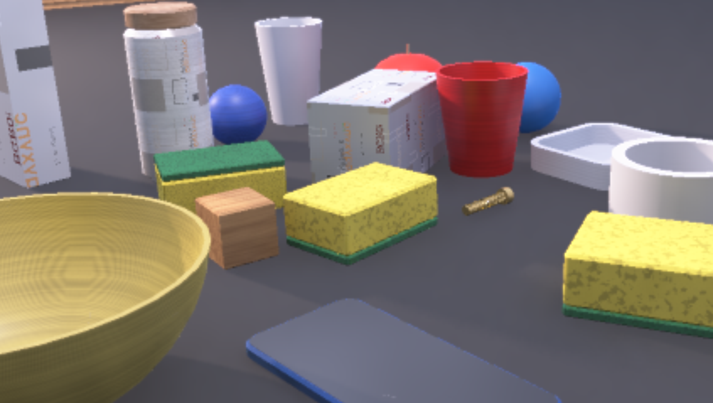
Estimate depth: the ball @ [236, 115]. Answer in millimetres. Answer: Roughly 790 mm.
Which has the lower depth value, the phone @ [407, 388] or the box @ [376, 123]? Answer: The phone.
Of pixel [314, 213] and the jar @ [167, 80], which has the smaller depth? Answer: Pixel [314, 213].
